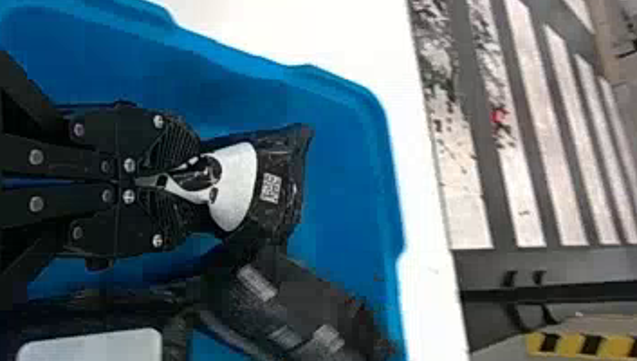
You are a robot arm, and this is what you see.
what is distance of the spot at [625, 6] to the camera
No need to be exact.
5.8 meters
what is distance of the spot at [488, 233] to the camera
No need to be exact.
2.1 meters
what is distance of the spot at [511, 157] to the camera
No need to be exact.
2.5 meters
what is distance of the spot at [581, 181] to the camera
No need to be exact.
3.4 meters
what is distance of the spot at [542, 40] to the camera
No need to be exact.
3.8 meters
